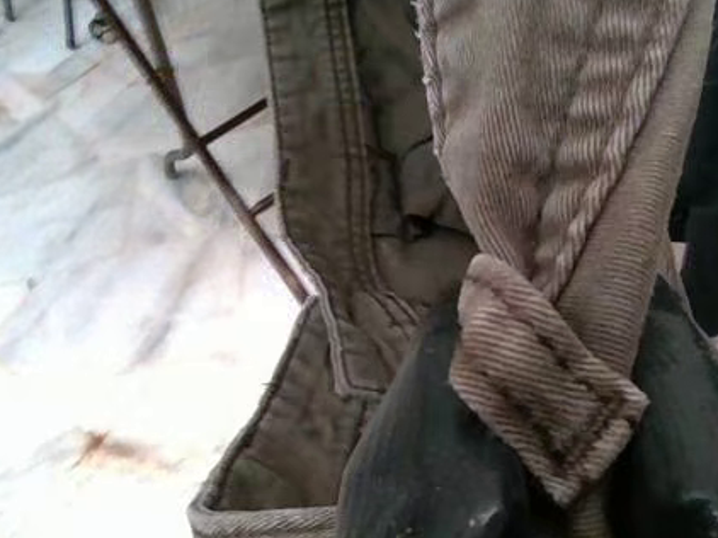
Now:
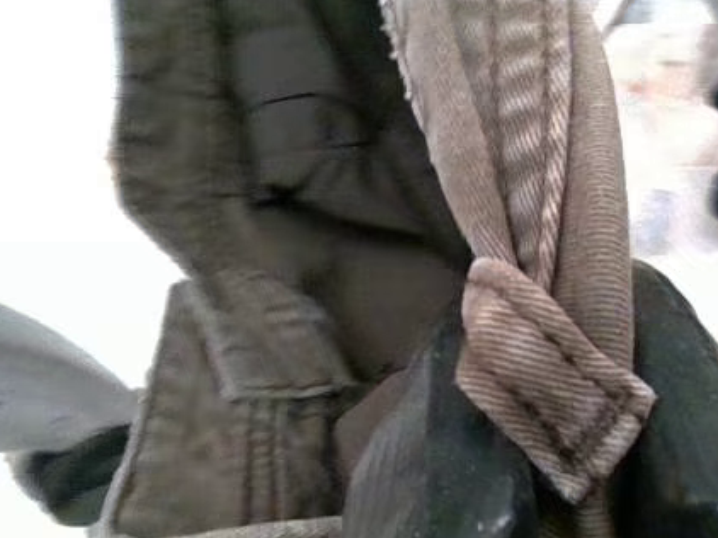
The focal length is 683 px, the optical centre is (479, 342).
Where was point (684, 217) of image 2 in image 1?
hidden
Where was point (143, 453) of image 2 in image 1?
moved
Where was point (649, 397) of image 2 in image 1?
on the gripper
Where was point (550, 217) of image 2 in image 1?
moved
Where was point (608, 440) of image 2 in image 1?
moved
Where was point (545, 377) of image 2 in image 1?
moved
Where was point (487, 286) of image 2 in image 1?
moved
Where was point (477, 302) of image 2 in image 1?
moved
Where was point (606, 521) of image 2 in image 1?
on the gripper
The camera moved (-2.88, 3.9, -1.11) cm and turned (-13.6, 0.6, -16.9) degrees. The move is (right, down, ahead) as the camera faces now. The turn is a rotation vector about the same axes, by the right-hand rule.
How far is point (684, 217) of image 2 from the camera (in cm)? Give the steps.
Same point in image 1: hidden, so can't triangulate
Depth by eye ≈ 98.3 cm
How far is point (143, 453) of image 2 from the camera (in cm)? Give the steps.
Same point in image 1: it moved, so can't triangulate
Depth by eye ≈ 11.4 cm
